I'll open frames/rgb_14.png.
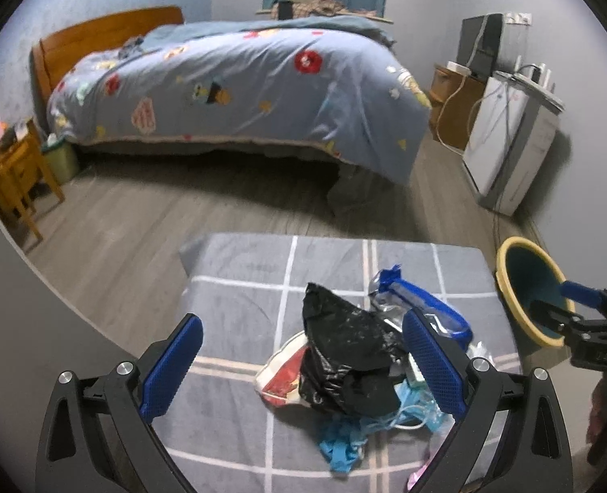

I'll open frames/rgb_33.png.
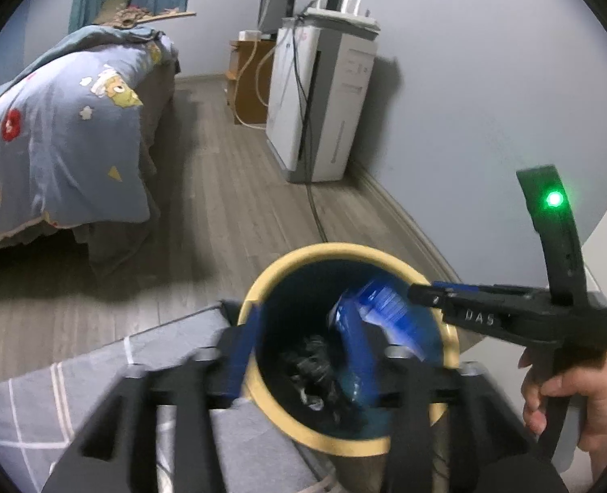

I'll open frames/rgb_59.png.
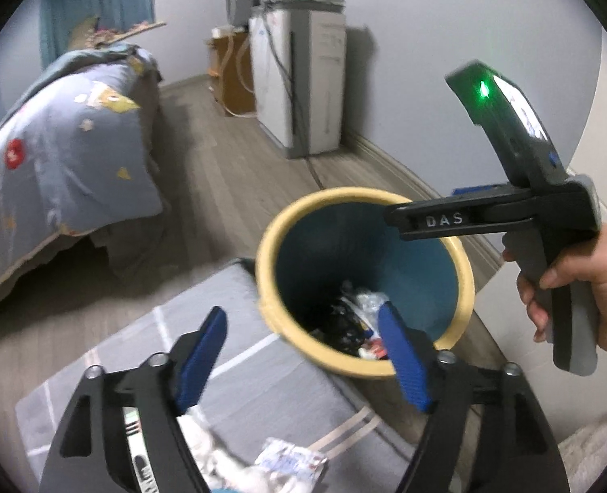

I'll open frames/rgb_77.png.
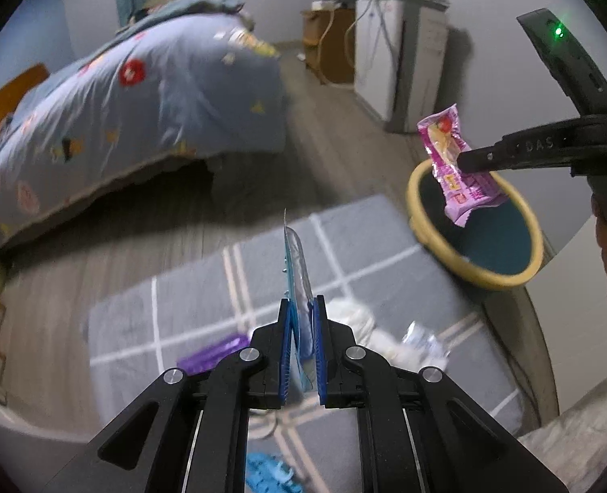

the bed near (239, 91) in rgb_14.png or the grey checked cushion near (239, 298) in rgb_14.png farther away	bed
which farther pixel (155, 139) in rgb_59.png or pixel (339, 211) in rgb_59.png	pixel (155, 139) in rgb_59.png
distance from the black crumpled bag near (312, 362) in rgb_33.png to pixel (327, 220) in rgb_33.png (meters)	0.497
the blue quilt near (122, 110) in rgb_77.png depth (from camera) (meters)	0.415
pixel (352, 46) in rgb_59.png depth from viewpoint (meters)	0.675
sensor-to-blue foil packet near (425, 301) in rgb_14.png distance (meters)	0.258
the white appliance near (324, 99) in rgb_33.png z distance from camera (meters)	0.683
